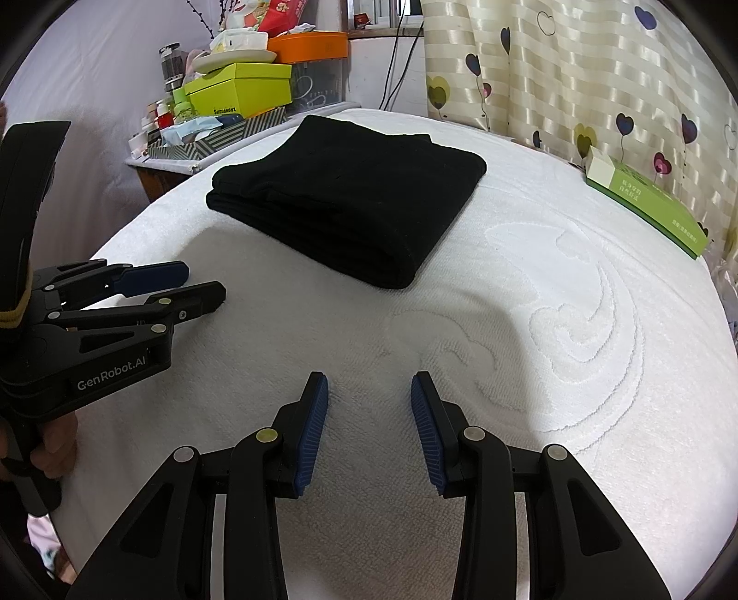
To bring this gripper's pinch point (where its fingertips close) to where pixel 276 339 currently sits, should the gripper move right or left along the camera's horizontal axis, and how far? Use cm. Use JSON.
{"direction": "left", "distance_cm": 4.7}

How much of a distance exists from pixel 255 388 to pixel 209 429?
3.2 centimetres

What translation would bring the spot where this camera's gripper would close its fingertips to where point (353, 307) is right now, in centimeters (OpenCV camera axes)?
(-0.8, -3.8, 2.6)

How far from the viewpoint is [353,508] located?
92 mm

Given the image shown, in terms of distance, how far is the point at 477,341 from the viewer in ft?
0.45

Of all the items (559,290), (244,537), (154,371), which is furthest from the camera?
(559,290)

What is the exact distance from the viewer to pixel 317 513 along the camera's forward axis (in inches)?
3.56

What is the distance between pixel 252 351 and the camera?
13.8cm

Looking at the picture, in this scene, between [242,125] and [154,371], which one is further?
[242,125]

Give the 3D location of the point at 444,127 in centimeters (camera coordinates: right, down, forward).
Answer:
(13.2, -30.9, 39.7)

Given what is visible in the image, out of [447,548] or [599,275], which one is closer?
[447,548]

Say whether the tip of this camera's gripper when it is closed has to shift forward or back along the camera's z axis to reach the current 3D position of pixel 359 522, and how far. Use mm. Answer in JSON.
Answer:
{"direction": "back", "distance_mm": 41}

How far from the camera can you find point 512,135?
41.8 centimetres

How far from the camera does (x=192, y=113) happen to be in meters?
0.46

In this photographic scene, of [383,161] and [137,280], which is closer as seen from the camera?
[137,280]

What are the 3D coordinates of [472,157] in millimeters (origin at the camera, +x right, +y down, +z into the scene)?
(108, -157, 248)

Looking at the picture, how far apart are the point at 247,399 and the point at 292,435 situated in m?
0.06

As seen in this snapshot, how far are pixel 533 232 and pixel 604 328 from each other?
0.10m

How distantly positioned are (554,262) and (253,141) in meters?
0.53

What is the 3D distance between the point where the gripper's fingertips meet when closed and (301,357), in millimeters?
36

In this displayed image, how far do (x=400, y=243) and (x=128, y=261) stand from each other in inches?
9.81

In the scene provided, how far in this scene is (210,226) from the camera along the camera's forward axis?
0.708 feet

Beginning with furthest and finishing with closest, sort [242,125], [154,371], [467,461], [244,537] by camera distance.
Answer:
1. [242,125]
2. [154,371]
3. [467,461]
4. [244,537]

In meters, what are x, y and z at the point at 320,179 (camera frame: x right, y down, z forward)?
(-0.033, -0.095, 0.190)

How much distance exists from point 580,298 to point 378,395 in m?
0.15

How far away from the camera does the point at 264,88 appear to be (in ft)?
1.39

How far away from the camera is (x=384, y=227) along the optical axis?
0.14 meters
